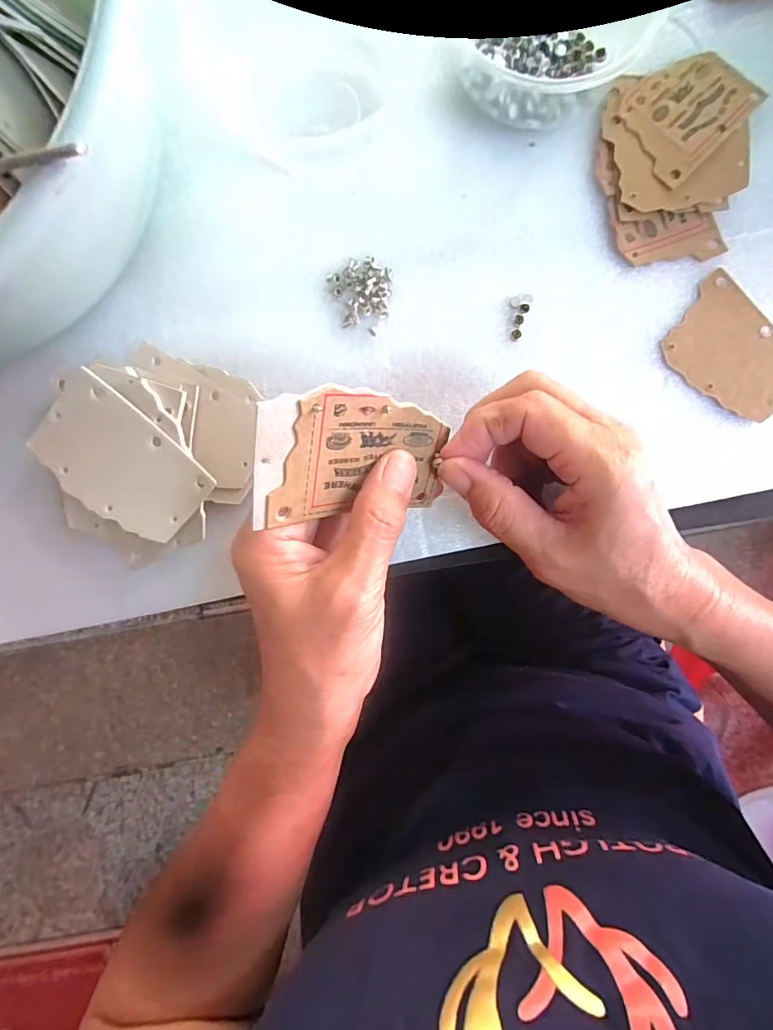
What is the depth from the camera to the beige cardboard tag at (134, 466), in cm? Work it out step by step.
Edge pixels: (59, 385), (195, 515)
Real size parallel to the image plane: about 9.4 cm
Apparent size = sqrt((195 - 59)^2 + (515 - 385)^2) = 188 px
Focal length: about 460 px
Distance from the camera = focal length * real size / apparent size = 460 * 9.4 / 188 = 23.0 cm
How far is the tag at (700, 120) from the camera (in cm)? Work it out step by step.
Edge pixels: (654, 176), (750, 81)
Real size parallel to the image plane: about 7.5 cm
Apparent size = sqrt((750 - 654)^2 + (176 - 81)^2) = 135 px
Distance from the camera = focal length * real size / apparent size = 460 * 7.5 / 135 = 25.6 cm
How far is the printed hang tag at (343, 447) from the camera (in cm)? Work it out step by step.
Edge pixels: (253, 465), (448, 437)
Real size parallel to the image plane: about 8.0 cm
Apparent size = sqrt((448 - 253)^2 + (465 - 437)^2) = 197 px
Distance from the camera = focal length * real size / apparent size = 460 * 8.0 / 197 = 18.7 cm
